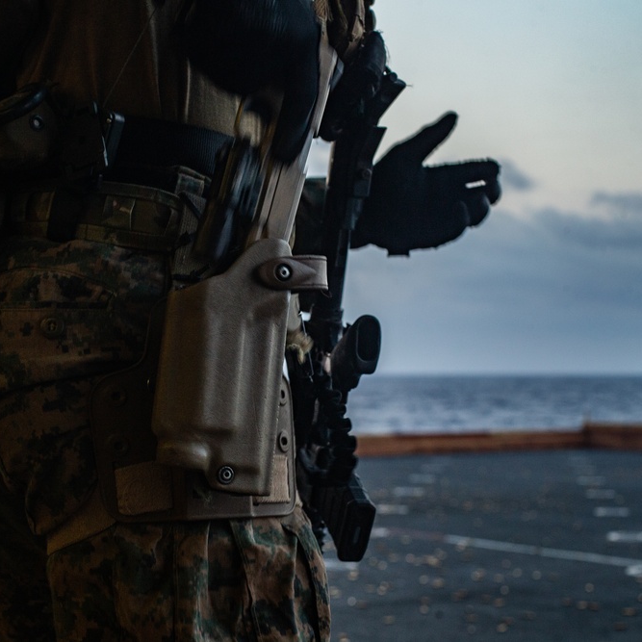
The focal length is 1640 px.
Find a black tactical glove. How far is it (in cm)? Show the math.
Position in the image: (424, 194)
Edges: (351, 241), (492, 160)
Size in pixels = √((492 - 351)² + (241 - 160)²) = 163 px
True size ≈ 18.5 cm
Depth = focal length · true size / size in pixels = 1640 · 18.5 / 163 = 186.1 cm
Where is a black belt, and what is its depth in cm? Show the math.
Position in the image: (168, 145)
Edges: (119, 142), (232, 141)
Size in pixels = √((232 - 119)² + (142 - 141)²) = 113 px
True size ≈ 10.8 cm
Depth = focal length · true size / size in pixels = 1640 · 10.8 / 113 = 156.7 cm
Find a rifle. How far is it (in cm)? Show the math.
Position in the image: (338, 341)
Edges: (322, 545), (376, 37)
Size in pixels = √((376 - 322)² + (545 - 37)²) = 511 px
True size ≈ 55.9 cm
Depth = focal length · true size / size in pixels = 1640 · 55.9 / 511 = 179.4 cm
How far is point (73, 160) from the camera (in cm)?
155.2
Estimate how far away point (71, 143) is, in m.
1.556
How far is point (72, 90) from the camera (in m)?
1.589
